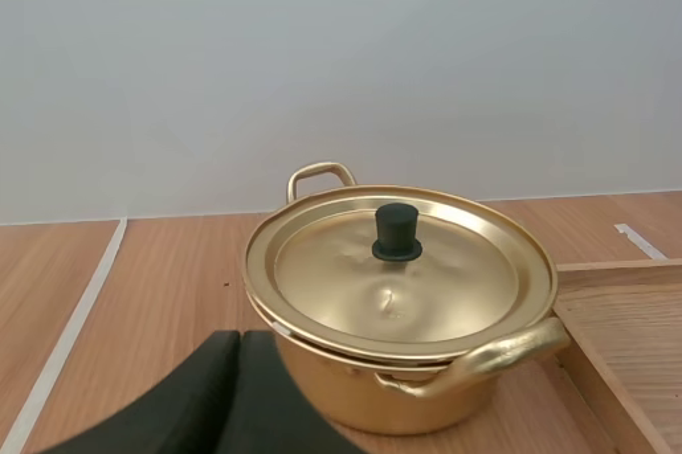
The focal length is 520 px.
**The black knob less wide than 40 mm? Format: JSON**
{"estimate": true}

